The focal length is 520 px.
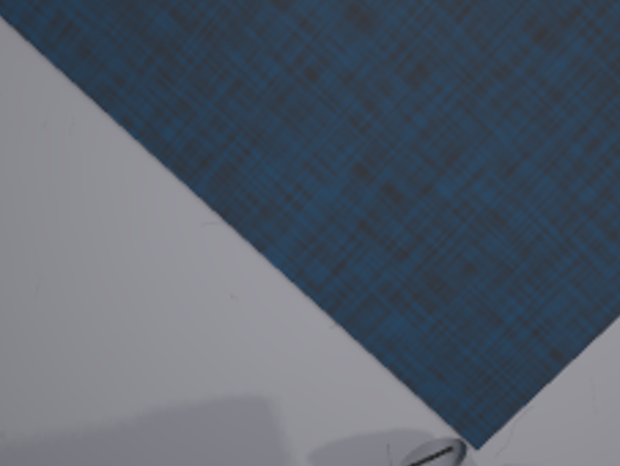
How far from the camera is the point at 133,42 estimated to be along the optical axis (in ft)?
0.521

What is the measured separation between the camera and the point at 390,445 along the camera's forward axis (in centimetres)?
15.6

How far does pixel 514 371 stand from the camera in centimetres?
14.7

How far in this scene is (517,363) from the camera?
5.79 inches
